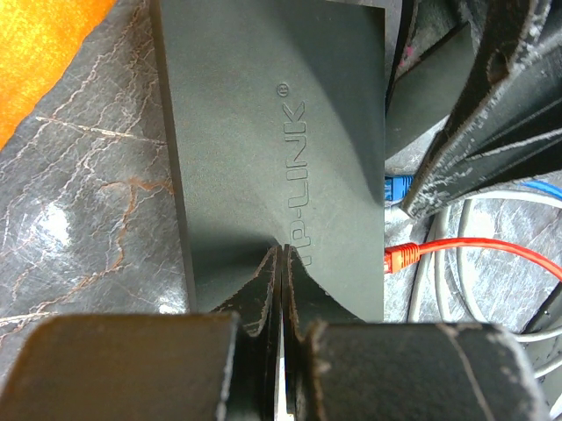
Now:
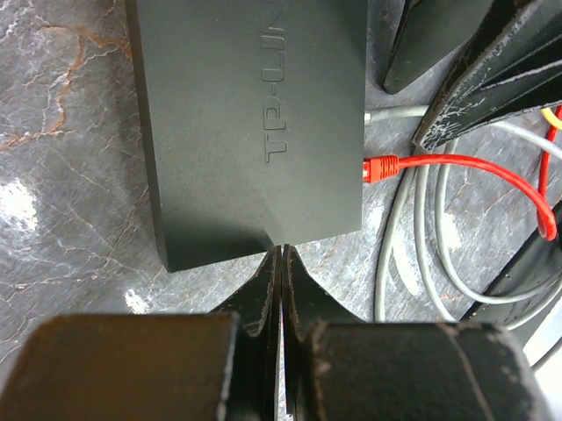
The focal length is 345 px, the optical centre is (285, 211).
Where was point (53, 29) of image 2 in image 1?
[110, 186]
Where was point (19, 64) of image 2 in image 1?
[86, 220]
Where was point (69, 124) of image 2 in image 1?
[127, 258]
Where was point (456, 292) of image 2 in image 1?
hidden
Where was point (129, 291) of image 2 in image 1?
hidden
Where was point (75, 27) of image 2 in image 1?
[127, 180]
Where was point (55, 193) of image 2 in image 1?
hidden
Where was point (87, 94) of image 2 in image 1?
[140, 231]
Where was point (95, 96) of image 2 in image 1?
[146, 231]
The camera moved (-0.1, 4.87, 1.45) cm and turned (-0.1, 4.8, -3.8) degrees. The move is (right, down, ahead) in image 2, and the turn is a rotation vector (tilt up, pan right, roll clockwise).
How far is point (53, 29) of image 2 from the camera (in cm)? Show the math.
In image 1: (110, 186)
Lens distortion: small
Corrected for the turn = (110, 186) rotated by (0.1, -4.8, 3.8) degrees = (74, 171)
Parallax in y = 171 - 29 = 142 px
Pixels from centre = 171 - 211 = -40 px
Depth = (focal length × move down - pixels from centre × move ahead) / parallax = (345 × 4.87 - (-40) × 1.45) / 142 = (1680.15 - (-58)) / 142 = 1738.15 / 142 = 12.2 cm
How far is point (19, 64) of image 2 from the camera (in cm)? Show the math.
In image 1: (86, 220)
Lens distortion: small
Corrected for the turn = (86, 220) rotated by (0.1, -4.8, 3.8) degrees = (45, 205)
Parallax in y = 205 - 64 = 141 px
Pixels from centre = 205 - 211 = -6 px
Depth = (focal length × move down - pixels from centre × move ahead) / parallax = (345 × 4.87 - (-6) × 1.45) / 141 = (1680.15 - (-8.7)) / 141 = 1688.85 / 141 = 12.0 cm
